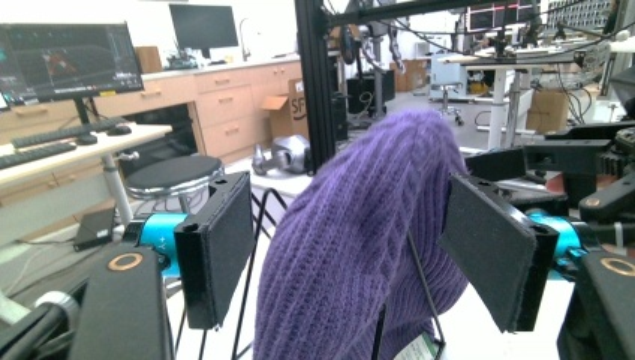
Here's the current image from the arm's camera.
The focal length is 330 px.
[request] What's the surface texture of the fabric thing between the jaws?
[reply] Ribbed, fuzzy knit
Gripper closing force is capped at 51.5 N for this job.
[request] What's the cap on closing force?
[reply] 51.5 N
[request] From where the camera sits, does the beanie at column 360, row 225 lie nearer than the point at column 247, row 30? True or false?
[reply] true
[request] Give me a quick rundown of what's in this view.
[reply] A purple knitted item is held up between two black gripper pads, with thin dark wires around it. Behind it is a lab with wooden drawers, monitors, a round black stool and a cardboard box. More robot hardware and workbenches are visible toward the right.
